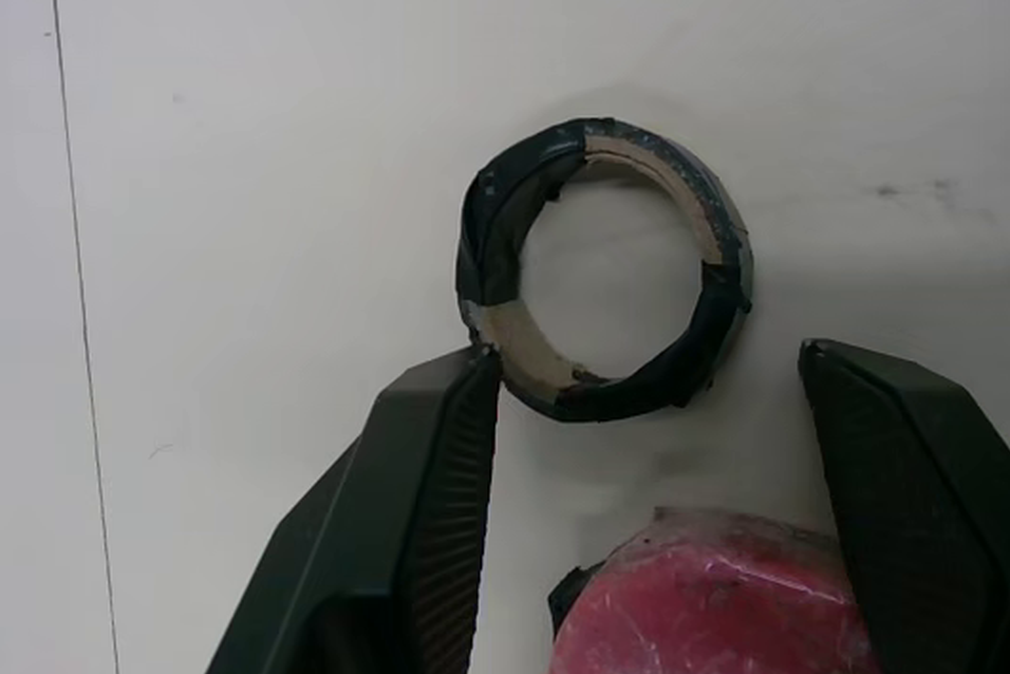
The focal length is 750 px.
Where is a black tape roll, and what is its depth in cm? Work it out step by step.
Pixel: (507, 194)
Opposite edges: (603, 120), (603, 420)
Apparent size = 420 - 120 = 300 px
True size ≈ 4.2 cm
Depth = focal length · true size / apparent size = 750 · 4.2 / 300 = 10.5 cm
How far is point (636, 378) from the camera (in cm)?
10.4
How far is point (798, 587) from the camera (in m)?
0.084
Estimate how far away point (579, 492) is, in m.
0.118
